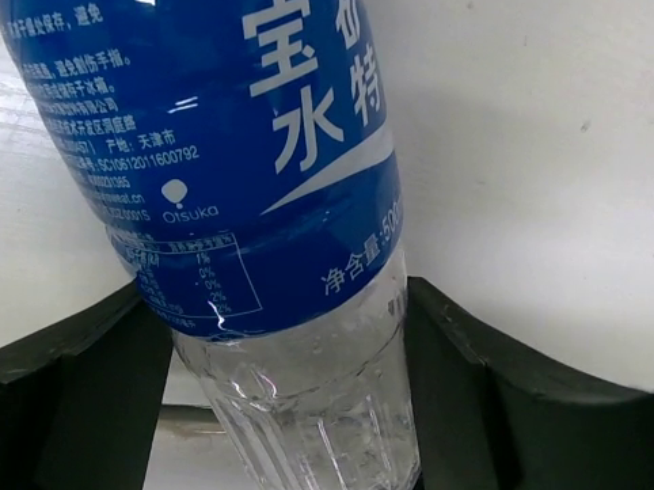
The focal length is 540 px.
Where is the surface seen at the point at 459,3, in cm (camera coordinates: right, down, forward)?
(3.6, -6.5, 14.1)

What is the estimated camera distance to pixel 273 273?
93 mm

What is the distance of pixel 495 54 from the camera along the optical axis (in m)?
0.152

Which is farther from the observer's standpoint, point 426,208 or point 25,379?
point 426,208

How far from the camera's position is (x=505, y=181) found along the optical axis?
178mm

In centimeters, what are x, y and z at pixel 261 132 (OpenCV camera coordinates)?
(-1.0, -1.7, 8.0)

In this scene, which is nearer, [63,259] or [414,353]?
[414,353]

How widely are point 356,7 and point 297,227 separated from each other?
1.49 inches

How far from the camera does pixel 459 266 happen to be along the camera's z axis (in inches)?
7.58

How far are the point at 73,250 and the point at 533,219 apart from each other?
0.151 m

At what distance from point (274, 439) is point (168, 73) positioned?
0.306 ft

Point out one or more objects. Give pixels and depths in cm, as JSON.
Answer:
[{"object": "blue label", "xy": [200, 111], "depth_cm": 7.6}]

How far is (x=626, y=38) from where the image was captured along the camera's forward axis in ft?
0.524

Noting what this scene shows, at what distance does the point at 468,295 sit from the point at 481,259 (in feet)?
0.051

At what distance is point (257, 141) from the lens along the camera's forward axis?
8.0 centimetres

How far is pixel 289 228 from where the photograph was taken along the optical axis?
3.53 inches

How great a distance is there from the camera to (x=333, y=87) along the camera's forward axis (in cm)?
8.3
